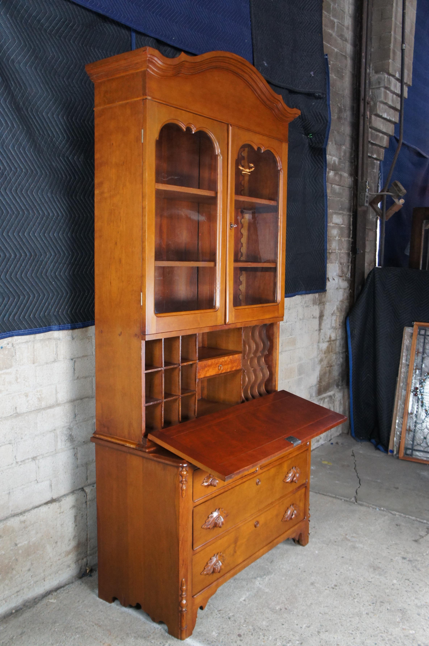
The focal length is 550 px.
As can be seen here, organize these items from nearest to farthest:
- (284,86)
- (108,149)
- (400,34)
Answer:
(108,149) < (284,86) < (400,34)

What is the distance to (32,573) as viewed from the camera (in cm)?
235

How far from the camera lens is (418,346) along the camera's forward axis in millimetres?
4305

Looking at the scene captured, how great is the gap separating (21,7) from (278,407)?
203 centimetres

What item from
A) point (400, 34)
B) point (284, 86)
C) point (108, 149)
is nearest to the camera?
point (108, 149)

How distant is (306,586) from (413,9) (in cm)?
463

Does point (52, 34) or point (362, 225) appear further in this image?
point (362, 225)

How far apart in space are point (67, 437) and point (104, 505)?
0.36 meters

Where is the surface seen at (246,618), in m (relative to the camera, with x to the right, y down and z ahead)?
(0.14, 1.25, 2.30)

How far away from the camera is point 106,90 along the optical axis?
2104 mm

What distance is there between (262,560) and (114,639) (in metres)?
0.90

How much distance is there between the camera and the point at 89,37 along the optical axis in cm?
234

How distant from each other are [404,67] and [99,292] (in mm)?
3646

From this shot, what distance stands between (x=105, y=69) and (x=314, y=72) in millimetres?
2243

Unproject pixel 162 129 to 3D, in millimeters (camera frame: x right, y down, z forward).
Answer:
(-196, -730, 2053)

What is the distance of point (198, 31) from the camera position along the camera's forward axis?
2.87 metres

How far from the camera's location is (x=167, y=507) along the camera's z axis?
2115 mm

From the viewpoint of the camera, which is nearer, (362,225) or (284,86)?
(284,86)

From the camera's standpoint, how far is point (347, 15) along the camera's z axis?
4.32 meters

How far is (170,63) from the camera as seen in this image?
200cm

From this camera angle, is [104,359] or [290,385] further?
[290,385]

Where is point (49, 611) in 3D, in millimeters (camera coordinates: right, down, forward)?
(-694, 1216, 2297)

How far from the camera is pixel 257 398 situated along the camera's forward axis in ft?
9.06
